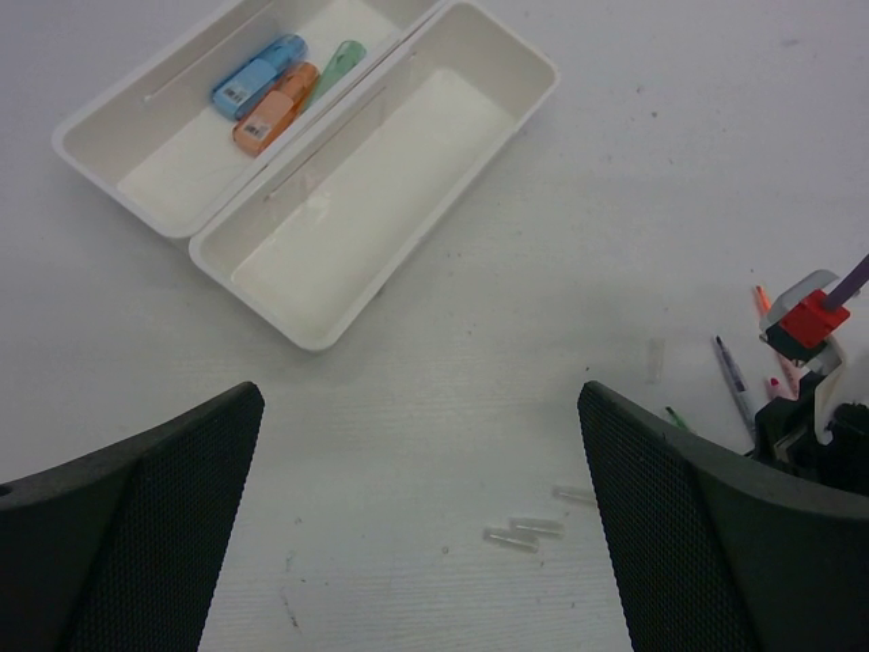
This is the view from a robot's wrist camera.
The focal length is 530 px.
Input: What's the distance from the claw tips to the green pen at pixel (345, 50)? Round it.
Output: 35 cm.
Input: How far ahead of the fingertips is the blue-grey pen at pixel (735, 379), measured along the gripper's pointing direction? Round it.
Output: 16 cm.
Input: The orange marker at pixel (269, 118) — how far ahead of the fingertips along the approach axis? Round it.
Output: 27 cm.
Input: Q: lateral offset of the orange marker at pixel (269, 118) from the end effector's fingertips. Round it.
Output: 11 cm to the left.
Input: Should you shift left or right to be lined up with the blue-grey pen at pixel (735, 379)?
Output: Right.
